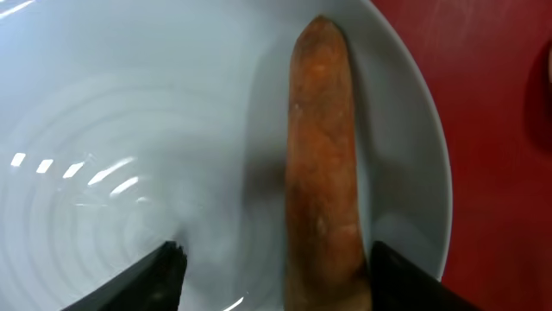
- the pale blue plate at (130, 130) z-depth: 86 millimeters.
- the point at (364, 288) z-depth: 78 millimeters.
- distance camera to the point at (47, 58): 78 millimeters.
- the point at (340, 126) z distance from camera: 75 millimeters.
- direct distance the point at (461, 75)–the pale blue plate at (130, 130): 114 millimeters.
- viewer distance to the point at (537, 261): 127 millimeters.
- the point at (53, 287) z-depth: 93 millimeters.
